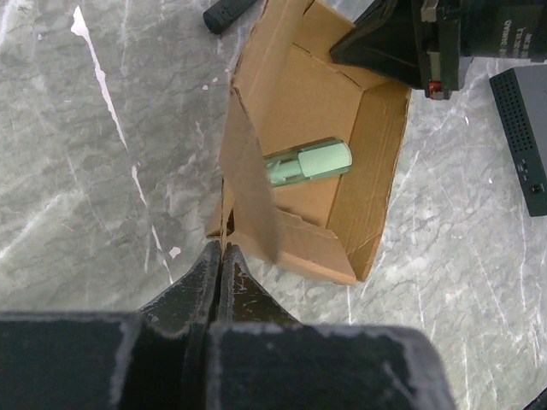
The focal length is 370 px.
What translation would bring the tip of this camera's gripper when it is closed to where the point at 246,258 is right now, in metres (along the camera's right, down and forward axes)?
(0.000, 0.020, 0.116)

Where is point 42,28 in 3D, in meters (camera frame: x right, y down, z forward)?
(-0.148, -0.113, 0.223)

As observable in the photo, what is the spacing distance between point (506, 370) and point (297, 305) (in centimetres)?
23.7

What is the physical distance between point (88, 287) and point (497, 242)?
0.381 meters

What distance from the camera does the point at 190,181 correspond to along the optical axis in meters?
0.253

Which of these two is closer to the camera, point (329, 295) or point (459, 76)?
point (459, 76)

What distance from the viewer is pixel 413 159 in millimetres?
354

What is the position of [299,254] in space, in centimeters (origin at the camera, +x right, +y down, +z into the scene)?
(1.5, 2.9, 22.3)

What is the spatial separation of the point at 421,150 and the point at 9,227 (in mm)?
340

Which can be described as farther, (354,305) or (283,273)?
(354,305)

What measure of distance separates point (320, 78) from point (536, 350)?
34.6 cm

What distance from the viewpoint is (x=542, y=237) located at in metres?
0.425

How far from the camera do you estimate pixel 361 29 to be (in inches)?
10.20

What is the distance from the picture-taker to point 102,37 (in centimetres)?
24.0

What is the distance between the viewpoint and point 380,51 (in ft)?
0.880

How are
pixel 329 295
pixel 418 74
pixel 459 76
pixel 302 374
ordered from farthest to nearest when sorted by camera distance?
pixel 329 295 → pixel 418 74 → pixel 459 76 → pixel 302 374

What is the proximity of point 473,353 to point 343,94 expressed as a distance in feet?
0.860

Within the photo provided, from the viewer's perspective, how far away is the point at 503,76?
41.4 cm

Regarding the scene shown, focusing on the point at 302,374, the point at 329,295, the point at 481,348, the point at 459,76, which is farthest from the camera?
the point at 481,348

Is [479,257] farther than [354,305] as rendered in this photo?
Yes

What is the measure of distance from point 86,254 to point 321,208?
17.3cm

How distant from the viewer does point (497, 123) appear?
1.385 feet

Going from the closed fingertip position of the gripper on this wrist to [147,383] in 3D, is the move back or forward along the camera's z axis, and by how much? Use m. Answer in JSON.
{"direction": "back", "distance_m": 0.109}

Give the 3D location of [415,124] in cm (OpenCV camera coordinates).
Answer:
(13.4, -7.7, 36.4)

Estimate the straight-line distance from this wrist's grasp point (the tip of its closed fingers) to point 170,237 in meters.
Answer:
0.105

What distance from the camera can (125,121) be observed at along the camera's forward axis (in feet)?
0.783

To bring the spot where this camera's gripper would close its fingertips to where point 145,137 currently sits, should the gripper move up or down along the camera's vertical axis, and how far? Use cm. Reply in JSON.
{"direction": "up", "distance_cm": 6.4}
